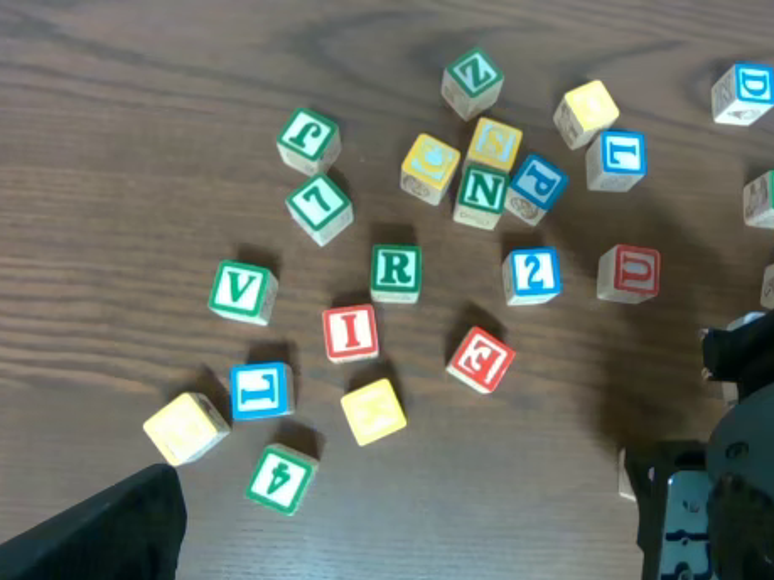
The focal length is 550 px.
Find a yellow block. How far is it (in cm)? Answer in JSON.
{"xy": [373, 407], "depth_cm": 31.8}
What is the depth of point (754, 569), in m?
0.079
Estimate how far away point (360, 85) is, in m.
0.389
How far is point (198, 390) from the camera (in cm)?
33.9
